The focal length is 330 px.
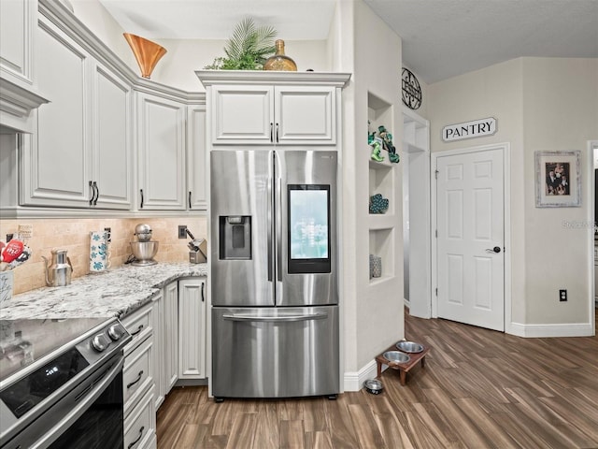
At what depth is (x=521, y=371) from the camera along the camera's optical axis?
9.00ft

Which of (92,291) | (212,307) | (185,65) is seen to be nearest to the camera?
(92,291)

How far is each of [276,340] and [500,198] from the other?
297 cm

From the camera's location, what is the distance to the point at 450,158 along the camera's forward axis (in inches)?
157

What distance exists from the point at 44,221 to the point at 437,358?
3.23 m

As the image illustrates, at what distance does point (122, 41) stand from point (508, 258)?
4.39 m

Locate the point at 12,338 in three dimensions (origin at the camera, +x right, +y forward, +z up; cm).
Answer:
(-97, 112, -38)

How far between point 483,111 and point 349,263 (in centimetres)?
267

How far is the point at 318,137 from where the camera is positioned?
2.35m

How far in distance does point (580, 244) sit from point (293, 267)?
3.32 m

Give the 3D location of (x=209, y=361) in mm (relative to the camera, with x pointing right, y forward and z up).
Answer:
(-626, 2309, -960)

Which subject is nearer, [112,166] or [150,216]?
[112,166]

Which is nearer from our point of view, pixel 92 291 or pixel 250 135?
pixel 92 291

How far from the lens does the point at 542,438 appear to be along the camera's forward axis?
75.6 inches

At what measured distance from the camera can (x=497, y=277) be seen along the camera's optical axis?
367 cm

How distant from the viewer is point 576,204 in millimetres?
3529

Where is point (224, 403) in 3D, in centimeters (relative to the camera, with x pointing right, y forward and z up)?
(-52, 231, -126)

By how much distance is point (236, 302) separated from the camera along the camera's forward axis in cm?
228

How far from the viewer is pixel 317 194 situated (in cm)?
229

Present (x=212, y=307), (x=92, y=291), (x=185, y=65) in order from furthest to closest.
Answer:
(x=185, y=65)
(x=212, y=307)
(x=92, y=291)

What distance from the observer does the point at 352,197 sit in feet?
8.16

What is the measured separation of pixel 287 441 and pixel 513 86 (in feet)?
13.2
